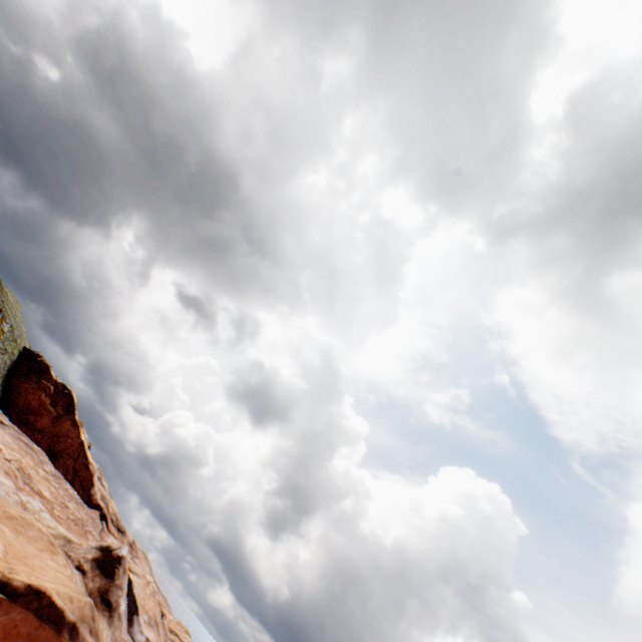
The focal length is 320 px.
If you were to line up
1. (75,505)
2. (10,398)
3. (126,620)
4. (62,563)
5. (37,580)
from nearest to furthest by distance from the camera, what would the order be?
(37,580) → (62,563) → (126,620) → (75,505) → (10,398)

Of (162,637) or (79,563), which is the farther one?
(162,637)

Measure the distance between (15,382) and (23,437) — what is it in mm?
17674

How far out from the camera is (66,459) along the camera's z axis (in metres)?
44.6

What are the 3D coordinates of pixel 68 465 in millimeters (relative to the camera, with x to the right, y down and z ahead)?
(-35097, 20165, 44656)

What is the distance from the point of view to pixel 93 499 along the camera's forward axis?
4675cm

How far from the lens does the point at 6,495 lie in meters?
16.0

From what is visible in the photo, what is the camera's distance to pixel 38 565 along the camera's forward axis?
34.2 ft

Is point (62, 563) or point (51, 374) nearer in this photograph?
point (62, 563)

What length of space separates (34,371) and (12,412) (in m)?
6.73

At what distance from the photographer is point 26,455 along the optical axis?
1170 inches

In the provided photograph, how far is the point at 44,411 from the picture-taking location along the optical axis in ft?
147

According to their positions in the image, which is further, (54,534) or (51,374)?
(51,374)

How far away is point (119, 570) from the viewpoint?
22.9 meters

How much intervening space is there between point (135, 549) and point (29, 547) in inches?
2187

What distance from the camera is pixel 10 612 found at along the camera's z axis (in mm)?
7906

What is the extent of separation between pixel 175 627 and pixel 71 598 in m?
40.6

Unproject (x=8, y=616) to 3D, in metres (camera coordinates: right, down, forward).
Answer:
(-7.65, 7.24, 7.86)

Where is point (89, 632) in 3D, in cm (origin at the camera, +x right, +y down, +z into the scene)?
(-694, 935, 964)

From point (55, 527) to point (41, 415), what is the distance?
28.3 m

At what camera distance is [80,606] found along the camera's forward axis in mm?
9797

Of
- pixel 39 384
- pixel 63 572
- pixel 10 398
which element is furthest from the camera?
pixel 39 384

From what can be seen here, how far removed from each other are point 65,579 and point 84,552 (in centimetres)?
1570
